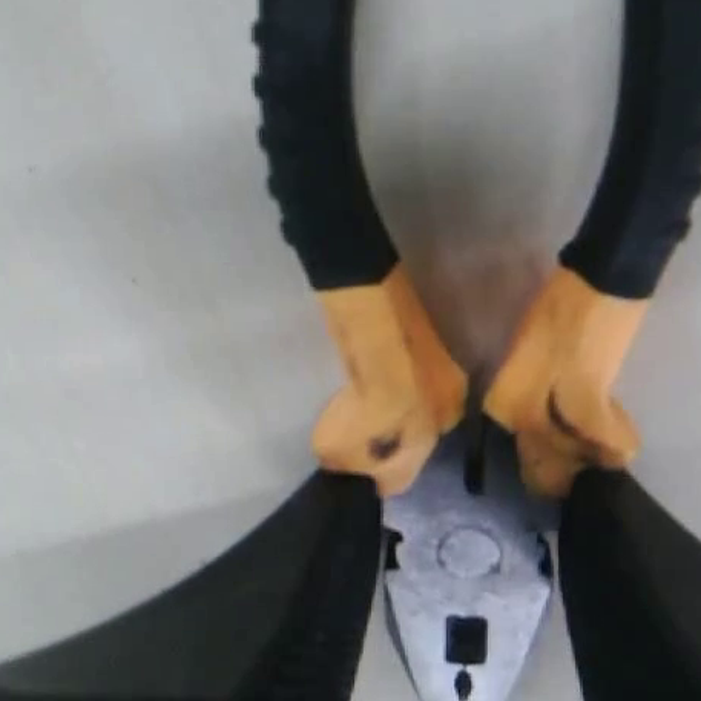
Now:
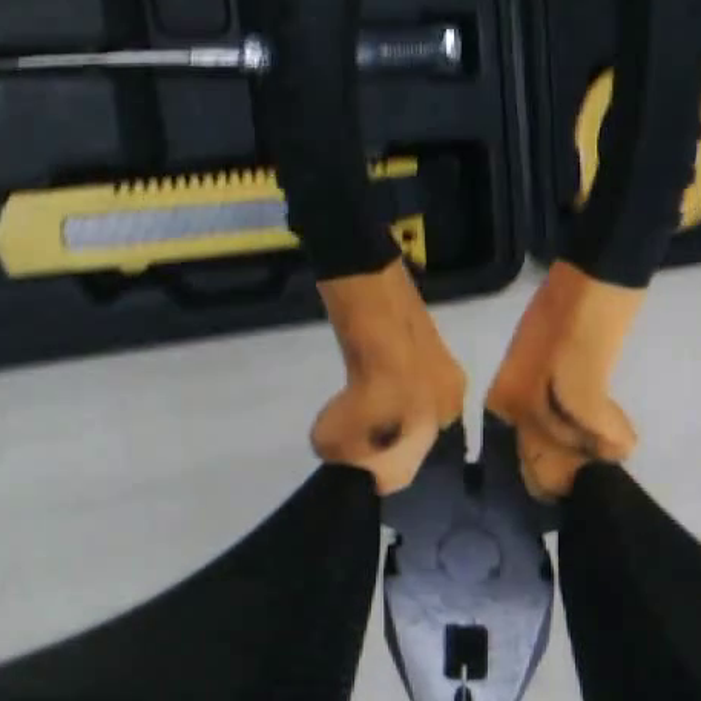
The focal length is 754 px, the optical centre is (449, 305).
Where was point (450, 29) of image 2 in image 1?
out of view
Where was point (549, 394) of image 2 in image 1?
moved
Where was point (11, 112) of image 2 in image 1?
out of view
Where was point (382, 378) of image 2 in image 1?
moved
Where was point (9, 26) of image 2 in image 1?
out of view
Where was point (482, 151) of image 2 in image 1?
out of view
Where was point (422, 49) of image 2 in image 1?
out of view
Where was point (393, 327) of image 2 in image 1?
moved
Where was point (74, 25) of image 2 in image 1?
out of view
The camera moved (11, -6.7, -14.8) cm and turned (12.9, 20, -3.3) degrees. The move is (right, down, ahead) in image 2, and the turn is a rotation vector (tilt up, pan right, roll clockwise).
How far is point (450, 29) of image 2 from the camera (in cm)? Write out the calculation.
In image 1: out of view, so can't triangulate
Depth by eye ~ 25.0 cm
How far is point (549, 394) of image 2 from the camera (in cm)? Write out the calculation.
In image 1: it moved, so can't triangulate
Depth by eye ~ 9.9 cm
